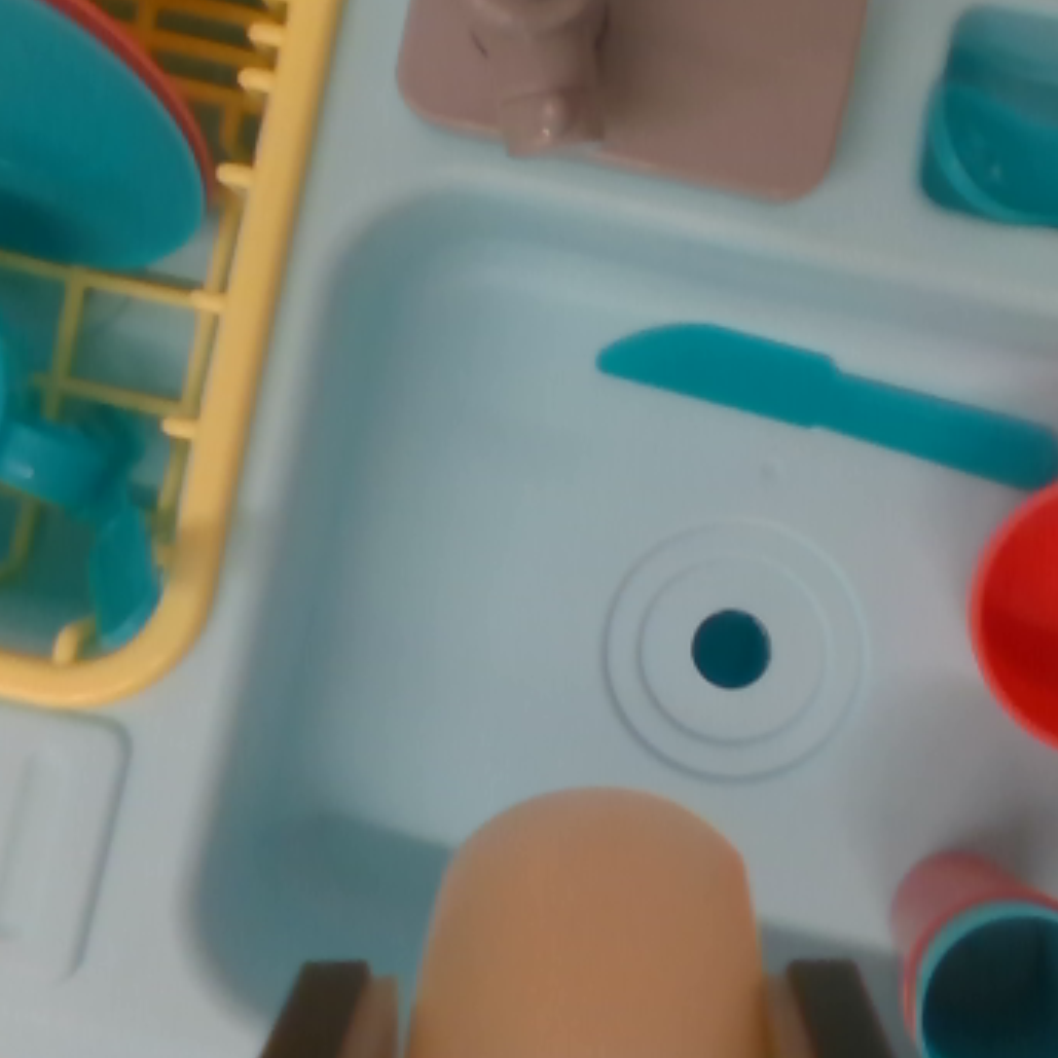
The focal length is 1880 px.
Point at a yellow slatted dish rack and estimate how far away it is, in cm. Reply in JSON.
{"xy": [263, 242], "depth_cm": 36.2}
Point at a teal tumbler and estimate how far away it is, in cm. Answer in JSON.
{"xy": [1013, 991], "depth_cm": 41.9}
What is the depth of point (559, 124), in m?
0.315
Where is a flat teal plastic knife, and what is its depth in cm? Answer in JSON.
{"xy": [825, 402], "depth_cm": 42.8}
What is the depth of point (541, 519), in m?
0.431
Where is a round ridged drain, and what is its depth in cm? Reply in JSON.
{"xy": [729, 649], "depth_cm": 43.0}
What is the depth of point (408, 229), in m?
0.388
